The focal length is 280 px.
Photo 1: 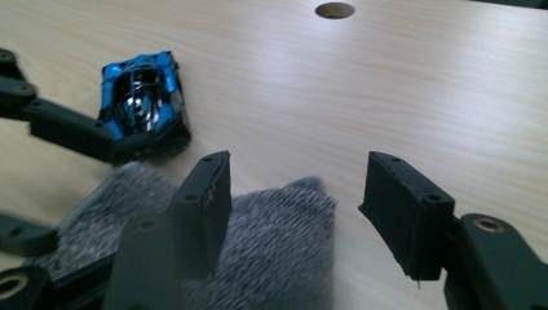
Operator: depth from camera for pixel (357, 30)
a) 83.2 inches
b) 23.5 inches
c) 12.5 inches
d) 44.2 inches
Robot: c) 12.5 inches
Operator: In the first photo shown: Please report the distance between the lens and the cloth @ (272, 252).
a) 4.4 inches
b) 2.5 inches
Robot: a) 4.4 inches
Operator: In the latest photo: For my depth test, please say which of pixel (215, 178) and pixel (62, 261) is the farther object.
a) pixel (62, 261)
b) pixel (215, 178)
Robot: a) pixel (62, 261)
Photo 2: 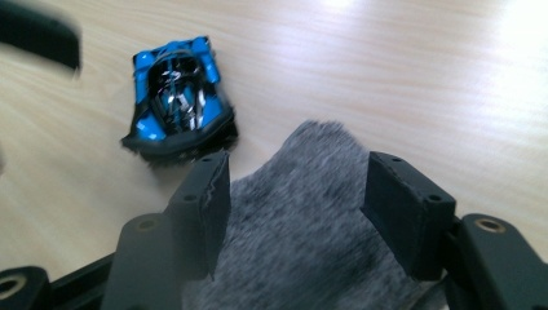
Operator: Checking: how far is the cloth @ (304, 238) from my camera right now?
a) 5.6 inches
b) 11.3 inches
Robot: a) 5.6 inches
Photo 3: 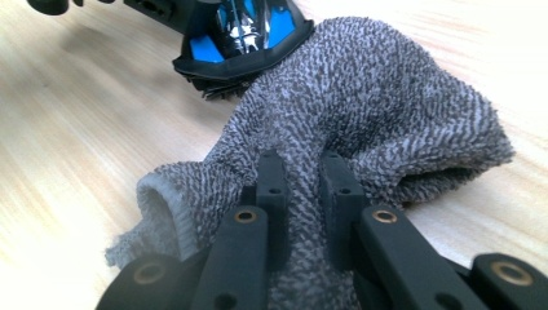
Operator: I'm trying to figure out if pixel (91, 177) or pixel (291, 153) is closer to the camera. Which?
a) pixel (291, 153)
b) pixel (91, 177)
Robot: a) pixel (291, 153)
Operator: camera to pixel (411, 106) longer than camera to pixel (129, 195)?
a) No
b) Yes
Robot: a) No
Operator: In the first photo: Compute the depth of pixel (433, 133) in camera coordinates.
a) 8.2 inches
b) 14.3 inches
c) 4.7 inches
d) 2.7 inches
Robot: a) 8.2 inches
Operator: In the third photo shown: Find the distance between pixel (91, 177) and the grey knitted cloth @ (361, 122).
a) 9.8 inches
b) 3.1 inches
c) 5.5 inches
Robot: c) 5.5 inches
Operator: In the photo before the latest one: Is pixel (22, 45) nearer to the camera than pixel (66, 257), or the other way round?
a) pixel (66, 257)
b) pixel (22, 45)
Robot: b) pixel (22, 45)
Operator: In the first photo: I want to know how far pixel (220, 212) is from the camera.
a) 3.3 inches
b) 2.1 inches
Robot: a) 3.3 inches
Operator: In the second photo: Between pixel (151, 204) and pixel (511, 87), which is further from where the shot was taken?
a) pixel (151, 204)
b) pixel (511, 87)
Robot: b) pixel (511, 87)
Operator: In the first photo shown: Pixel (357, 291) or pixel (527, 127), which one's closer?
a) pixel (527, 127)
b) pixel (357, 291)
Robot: b) pixel (357, 291)
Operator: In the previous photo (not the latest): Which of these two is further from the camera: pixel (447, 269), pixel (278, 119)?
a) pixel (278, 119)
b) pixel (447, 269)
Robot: a) pixel (278, 119)
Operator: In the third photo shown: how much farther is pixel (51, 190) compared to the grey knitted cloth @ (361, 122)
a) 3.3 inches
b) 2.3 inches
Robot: b) 2.3 inches
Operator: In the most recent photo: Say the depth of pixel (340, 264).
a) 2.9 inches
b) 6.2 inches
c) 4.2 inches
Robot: a) 2.9 inches
